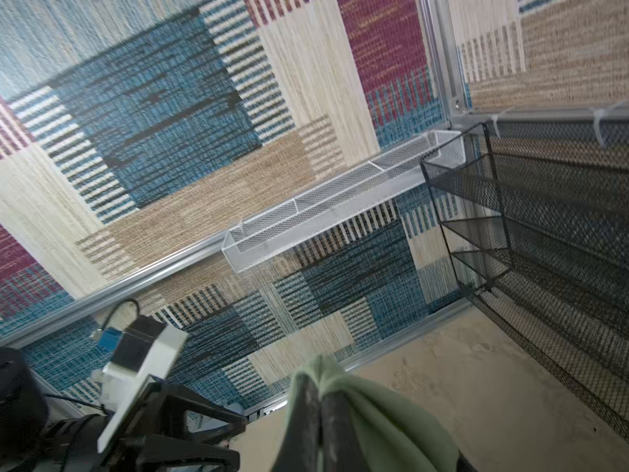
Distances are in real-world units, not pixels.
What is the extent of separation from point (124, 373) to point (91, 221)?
15.76 inches

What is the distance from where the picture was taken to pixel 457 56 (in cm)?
46.3

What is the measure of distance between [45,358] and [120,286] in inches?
10.08

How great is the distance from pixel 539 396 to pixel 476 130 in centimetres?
42.3

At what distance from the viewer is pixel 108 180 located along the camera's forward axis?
477mm

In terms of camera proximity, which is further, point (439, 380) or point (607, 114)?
point (439, 380)

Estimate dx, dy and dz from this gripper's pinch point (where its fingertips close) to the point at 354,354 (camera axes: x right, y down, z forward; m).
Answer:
(0.107, 0.248, 0.619)

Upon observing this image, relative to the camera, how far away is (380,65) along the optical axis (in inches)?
18.86

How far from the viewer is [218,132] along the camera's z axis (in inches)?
18.75

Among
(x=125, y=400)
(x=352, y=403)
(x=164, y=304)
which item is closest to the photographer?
(x=352, y=403)

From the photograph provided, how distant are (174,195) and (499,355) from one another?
2.236ft

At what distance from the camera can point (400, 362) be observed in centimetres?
58.5

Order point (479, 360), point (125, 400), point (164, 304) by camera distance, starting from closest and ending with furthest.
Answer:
point (125, 400) → point (479, 360) → point (164, 304)

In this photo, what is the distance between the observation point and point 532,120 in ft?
1.13

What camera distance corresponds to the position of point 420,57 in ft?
1.59

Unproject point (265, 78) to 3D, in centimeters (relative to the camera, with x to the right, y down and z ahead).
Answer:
(-8.4, -25.5, 45.8)

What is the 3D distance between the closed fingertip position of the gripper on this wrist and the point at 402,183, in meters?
0.42

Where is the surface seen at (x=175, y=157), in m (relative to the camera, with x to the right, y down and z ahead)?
(-0.250, -0.132, 0.480)

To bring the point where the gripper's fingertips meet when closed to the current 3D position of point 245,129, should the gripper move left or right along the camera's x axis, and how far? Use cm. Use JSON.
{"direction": "left", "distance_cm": 12.4}

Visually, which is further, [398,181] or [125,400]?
[398,181]

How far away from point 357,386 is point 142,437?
0.769 feet

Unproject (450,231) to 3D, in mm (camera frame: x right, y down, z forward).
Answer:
(327, -10, 629)

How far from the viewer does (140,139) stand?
18.18 inches

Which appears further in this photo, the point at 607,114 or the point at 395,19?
the point at 395,19

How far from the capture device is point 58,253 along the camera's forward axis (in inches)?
19.99

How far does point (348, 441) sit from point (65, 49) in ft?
1.97

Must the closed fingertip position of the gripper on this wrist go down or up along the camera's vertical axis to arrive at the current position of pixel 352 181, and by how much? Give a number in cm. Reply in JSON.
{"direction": "up", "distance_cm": 14.5}
